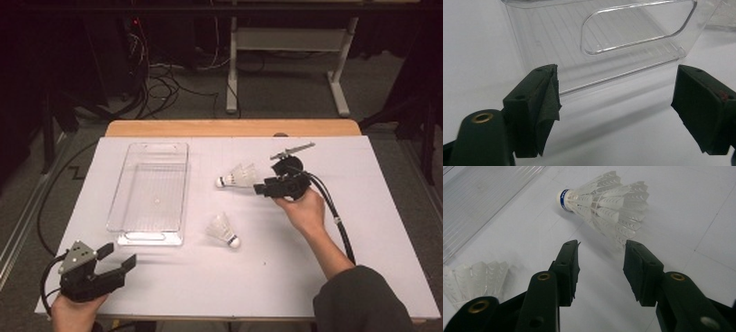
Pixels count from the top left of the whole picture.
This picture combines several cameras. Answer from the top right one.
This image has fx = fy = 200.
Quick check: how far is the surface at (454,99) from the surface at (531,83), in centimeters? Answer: 9 centimeters
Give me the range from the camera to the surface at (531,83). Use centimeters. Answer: 9 centimeters
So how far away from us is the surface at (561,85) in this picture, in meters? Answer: 0.16 meters
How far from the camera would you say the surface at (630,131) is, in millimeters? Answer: 142 millimeters
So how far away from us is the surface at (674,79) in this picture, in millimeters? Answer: 176 millimeters
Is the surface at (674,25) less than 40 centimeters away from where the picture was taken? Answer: yes
